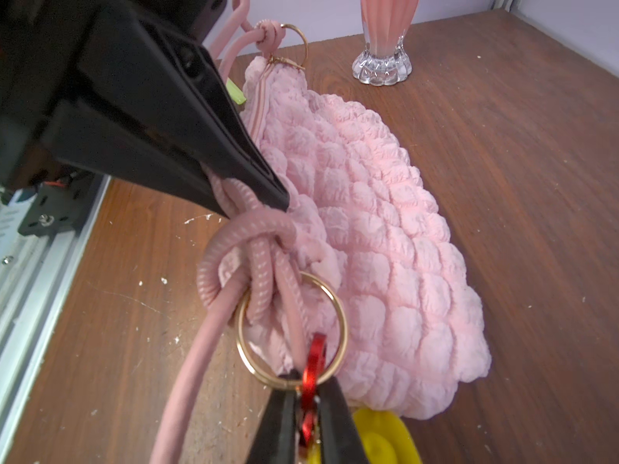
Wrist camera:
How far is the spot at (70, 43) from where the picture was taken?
0.069 m.

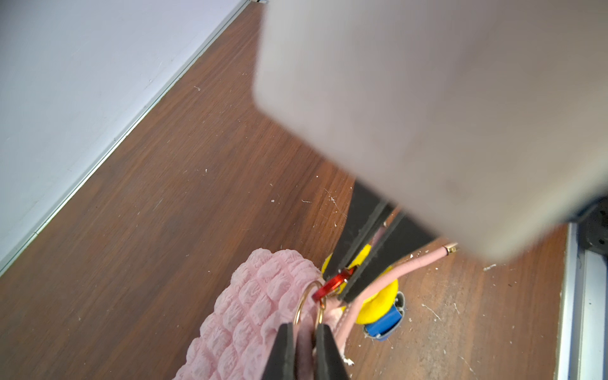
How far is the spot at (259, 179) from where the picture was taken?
0.338 m.

